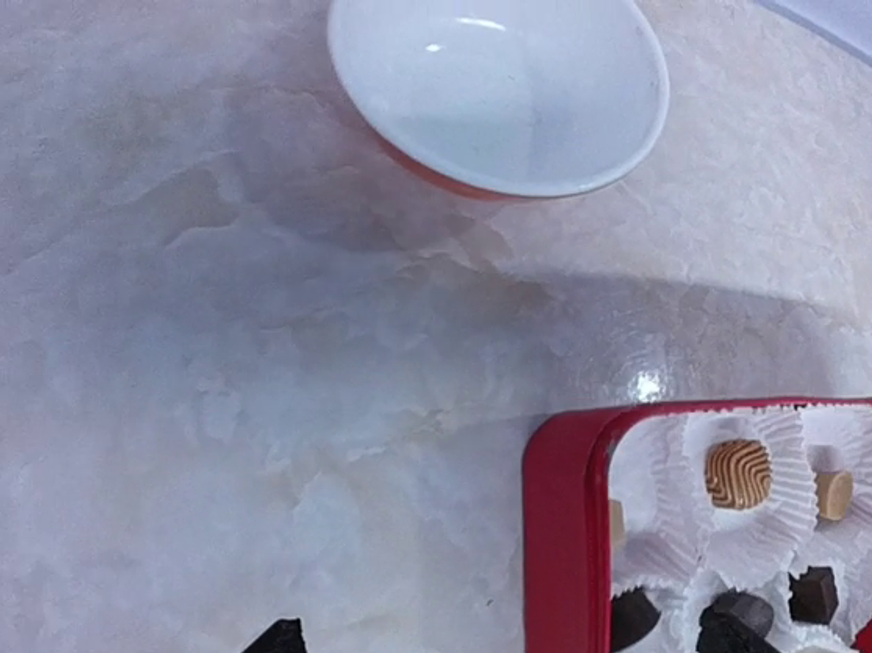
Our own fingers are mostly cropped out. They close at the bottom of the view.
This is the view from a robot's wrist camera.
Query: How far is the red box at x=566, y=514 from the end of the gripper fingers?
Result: ~0.071 metres
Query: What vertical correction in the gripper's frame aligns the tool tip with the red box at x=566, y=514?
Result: down by 0.021 metres
